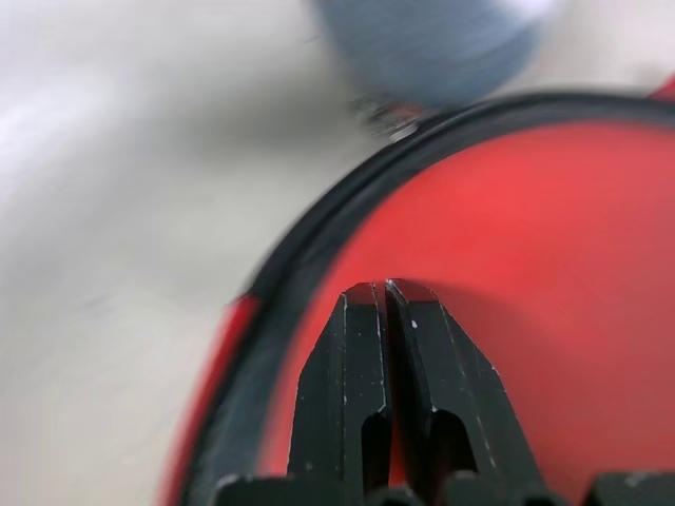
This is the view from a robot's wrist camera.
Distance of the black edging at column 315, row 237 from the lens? 4.2 in
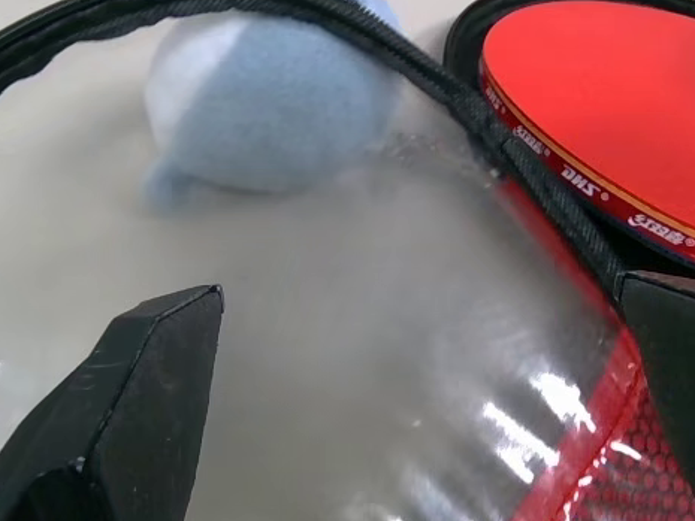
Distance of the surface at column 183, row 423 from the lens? 3.2 in
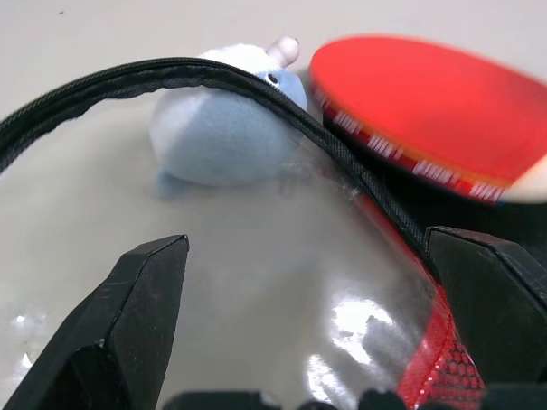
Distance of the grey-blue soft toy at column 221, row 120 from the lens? 6.2 in
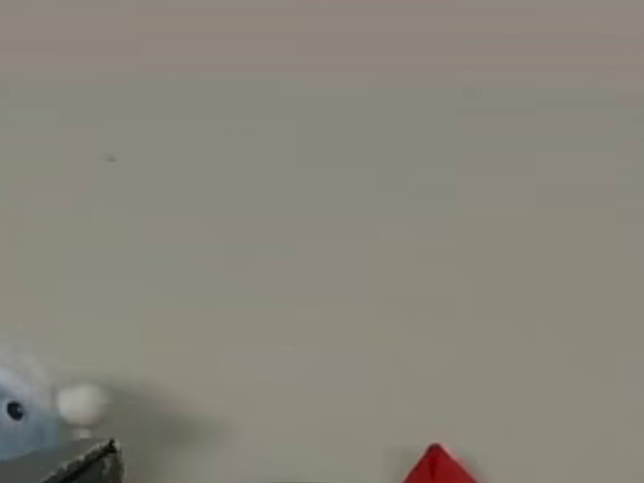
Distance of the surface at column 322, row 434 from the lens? 11.9 in
